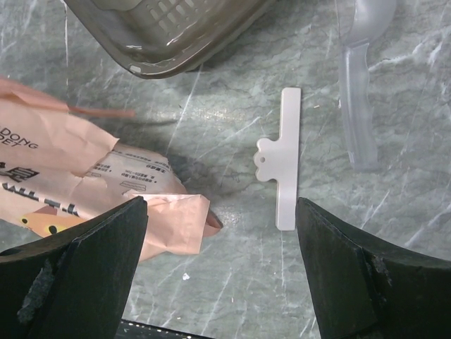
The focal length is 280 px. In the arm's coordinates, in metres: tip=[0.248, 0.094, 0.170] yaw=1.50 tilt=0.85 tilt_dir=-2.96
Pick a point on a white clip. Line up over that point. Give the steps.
White clip: at (276, 159)
Spot straight below the gripper: (267, 176)
Error right in the picture ≈ 0.010 m
Error up in the picture ≈ 0.019 m
Picture right, in the arm's axes = (cos(yaw), sin(yaw)) = (cos(1.50), sin(1.50)) = (0.071, 0.997)
Picture up, in the arm's axes = (-sin(yaw), cos(yaw)) = (-0.997, 0.071)
Move = error right × picture right + error up × picture up = 0.010 × (0.071, 0.997) + 0.019 × (-0.997, 0.071) = (-0.018, 0.011) m
New position = tip + move = (0.248, 0.094) + (-0.018, 0.011) = (0.230, 0.105) m
Length of the move = √((-0.018)² + 0.011²) = 0.021 m
Already lined up (within 0.02 m)? 0.021 ≥ 0.02, so no
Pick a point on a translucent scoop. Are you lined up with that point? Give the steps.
Translucent scoop: at (373, 15)
Spot straight below the gripper: (267, 176)
Error right in the picture ≈ 0.102 m
Error up in the picture ≈ 0.158 m
Picture right, in the arm's axes = (cos(yaw), sin(yaw)) = (cos(1.50), sin(1.50)) = (0.071, 0.997)
Picture up, in the arm's axes = (-sin(yaw), cos(yaw)) = (-0.997, 0.071)
Move = error right × picture right + error up × picture up = 0.102 × (0.071, 0.997) + 0.158 × (-0.997, 0.071) = (-0.150, 0.113) m
New position = tip + move = (0.248, 0.094) + (-0.150, 0.113) = (0.098, 0.207) m
Length of the move = √((-0.150)² + 0.113²) = 0.188 m
Lined up (within 0.02 m)? 0.188 ≥ 0.02, so no
